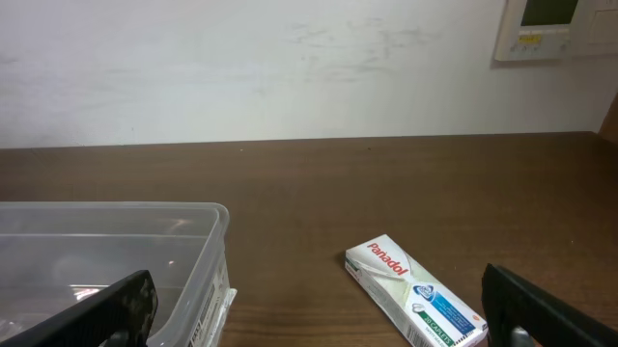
- sideways and vertical correction to aim the gripper at the white cardboard Panadol box @ (435, 319)?
(A) right 9.8 centimetres, up 12.9 centimetres
(B) right 9.8 centimetres, down 12.9 centimetres
(C) left 9.8 centimetres, up 12.9 centimetres
(D) left 9.8 centimetres, down 12.9 centimetres
- (B)
- what's the side-to-side gap from the fingers to the container @ (75, 245)
(A) left 21.8 centimetres
(B) right 21.8 centimetres
- (A)
- How far forward is the container @ (75, 245), measured from the fingertips along where the gripper points?
(A) 35.0 centimetres
(B) 7.7 centimetres
(C) 16.4 centimetres
(D) 3.6 centimetres
- (C)
